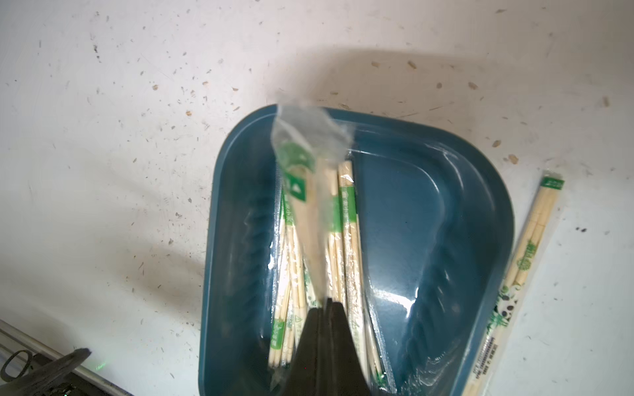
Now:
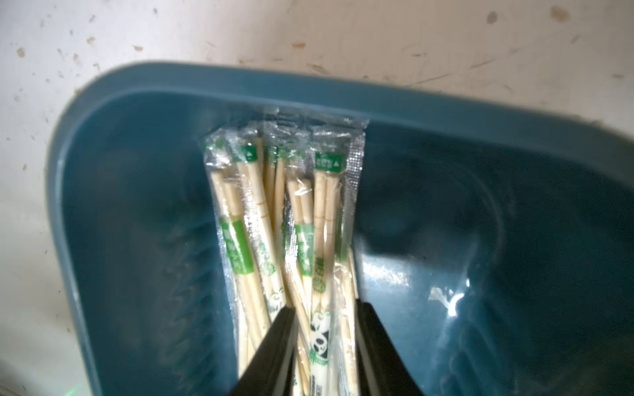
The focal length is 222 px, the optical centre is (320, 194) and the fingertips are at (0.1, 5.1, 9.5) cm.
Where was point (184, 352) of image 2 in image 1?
[241, 287]
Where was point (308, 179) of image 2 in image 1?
[335, 167]
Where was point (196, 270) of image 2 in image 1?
[254, 229]
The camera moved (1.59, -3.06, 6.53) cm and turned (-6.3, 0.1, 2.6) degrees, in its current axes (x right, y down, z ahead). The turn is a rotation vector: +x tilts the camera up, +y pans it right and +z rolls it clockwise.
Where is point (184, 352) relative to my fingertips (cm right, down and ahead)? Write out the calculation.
In image 1: (241, 287)
Lens distortion: small
Corrected for the turn = (241, 287) rotated by (6.3, -0.1, -2.6) degrees = (247, 263)
Shift in y = 263 - 352 = -89 px
Pixels from centre = 263 - 194 = 69 px
Depth = (focal length · move down - pixels from centre · move ahead) / shift = (222 · (-3.06) - 69 · 6.53) / (-89) = (-679.32 - 450.57) / (-89) = -1129.89 / (-89) = 12.7 cm
Right of the camera ≈ -7.9 cm
Down from the camera ≈ 8.4 cm
From the fingertips = (right, down, depth) - fingertips = (-7.9, 8.4, 12.7) - (0.1, 5.1, 9.5) = (-8.0, 3.3, 3.2) cm
Between the fingers? no
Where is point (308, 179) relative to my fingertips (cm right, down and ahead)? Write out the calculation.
In image 1: (335, 167)
Lens distortion: small, but non-square pixels can throw off triangulation
Depth ≈ 9.6 cm
Right of the camera = (x - centre x) · depth / focal length = (308 - 320) · 9.6 / 222 = -0.5 cm
Down from the camera = (y - centre y) · depth / focal length = (179 - 194) · 9.6 / 222 = -0.6 cm
From the fingertips = (right, down, depth) - fingertips = (-0.5, -0.6, 9.6) - (0.1, 5.1, 9.5) = (-0.6, -5.7, 0.1) cm
Between the fingers? no
